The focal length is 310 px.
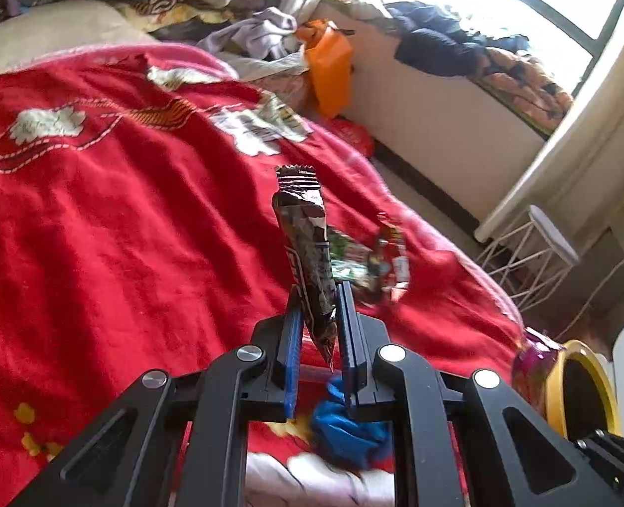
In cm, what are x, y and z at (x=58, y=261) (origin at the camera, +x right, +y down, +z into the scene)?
(-15.9, 1.0, 14.4)

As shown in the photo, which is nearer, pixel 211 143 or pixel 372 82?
pixel 211 143

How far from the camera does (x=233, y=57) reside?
1.05m

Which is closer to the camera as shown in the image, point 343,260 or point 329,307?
point 329,307

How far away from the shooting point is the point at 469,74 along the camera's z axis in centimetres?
107.6

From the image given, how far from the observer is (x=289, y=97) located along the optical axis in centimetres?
121.2

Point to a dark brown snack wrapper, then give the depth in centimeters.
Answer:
[304,245], 10.2 centimeters

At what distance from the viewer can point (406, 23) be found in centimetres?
113.4

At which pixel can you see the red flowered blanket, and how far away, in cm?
[92,215], 18.4 cm

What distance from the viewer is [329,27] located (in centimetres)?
108.7

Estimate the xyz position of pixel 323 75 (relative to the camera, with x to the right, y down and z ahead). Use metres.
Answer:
(0.052, -0.782, 1.192)

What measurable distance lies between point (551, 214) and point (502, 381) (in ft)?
4.41

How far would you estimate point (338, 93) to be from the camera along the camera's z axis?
1.31 meters

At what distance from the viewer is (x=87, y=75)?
0.31 meters

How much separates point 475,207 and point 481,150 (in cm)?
29.4

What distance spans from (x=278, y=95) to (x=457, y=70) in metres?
0.82

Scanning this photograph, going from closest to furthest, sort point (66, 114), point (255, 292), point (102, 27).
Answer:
point (255, 292) → point (66, 114) → point (102, 27)

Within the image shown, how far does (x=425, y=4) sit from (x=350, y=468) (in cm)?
177.3

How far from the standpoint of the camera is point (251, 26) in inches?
40.12
